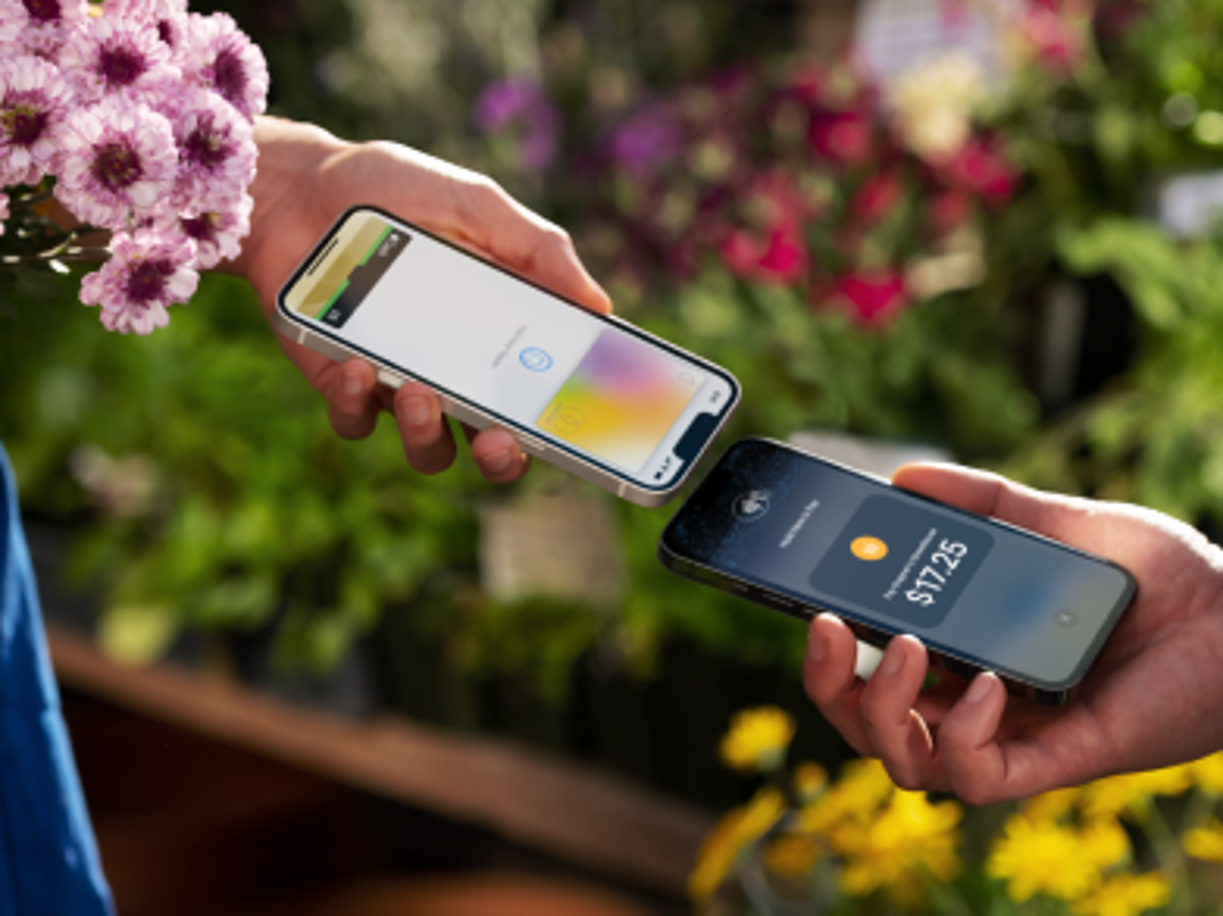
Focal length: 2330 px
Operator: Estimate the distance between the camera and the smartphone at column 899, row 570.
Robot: Around 70.9 centimeters
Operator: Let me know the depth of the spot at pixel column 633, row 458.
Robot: Around 70.2 centimeters
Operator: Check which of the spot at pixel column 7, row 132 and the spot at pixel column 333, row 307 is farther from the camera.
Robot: The spot at pixel column 333, row 307
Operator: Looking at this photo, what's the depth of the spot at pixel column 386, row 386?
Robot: Around 70.7 centimeters
